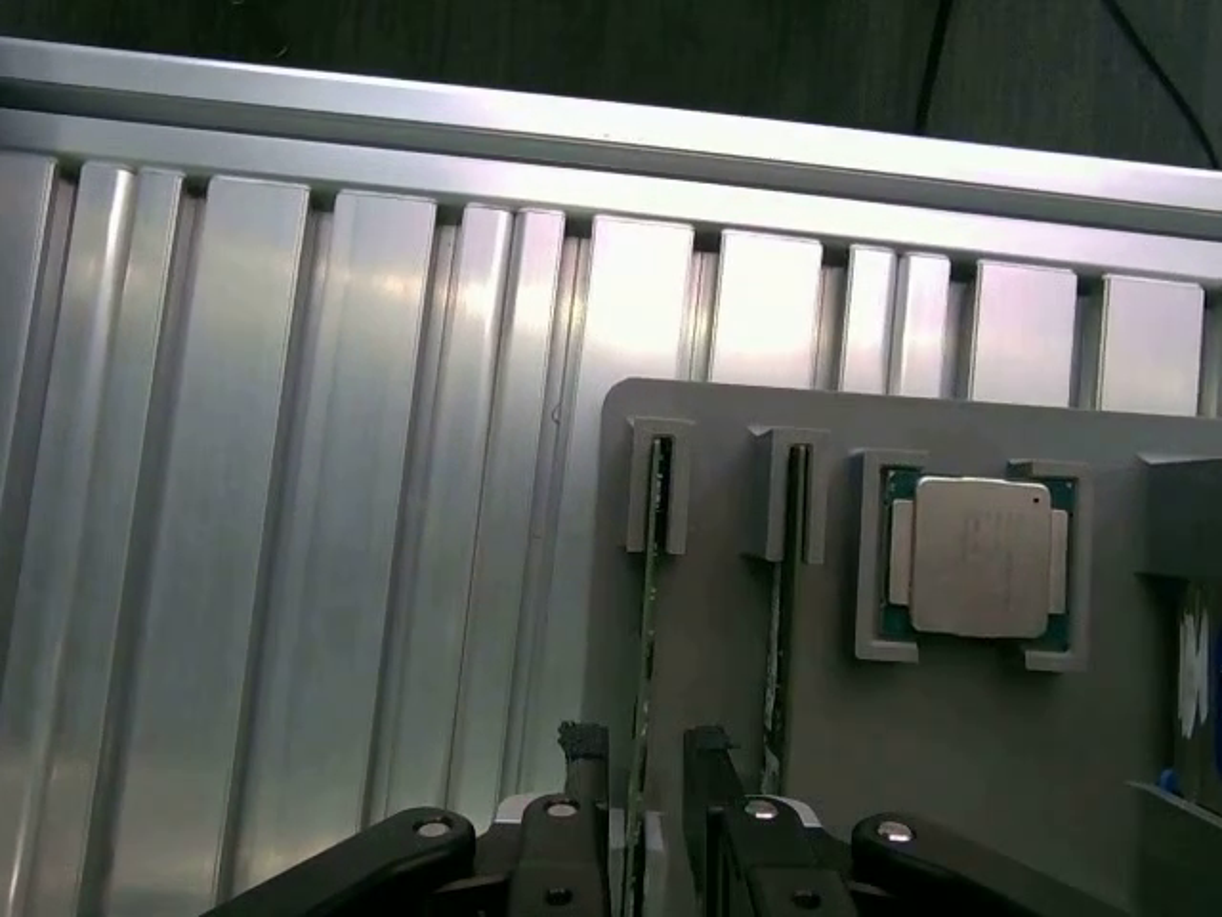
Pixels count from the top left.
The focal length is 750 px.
The straight-line distance between the processor chip at (982, 530) and the grey holder plate at (1020, 755) is 7 cm.
Edge to edge, the processor chip spans 4 cm.
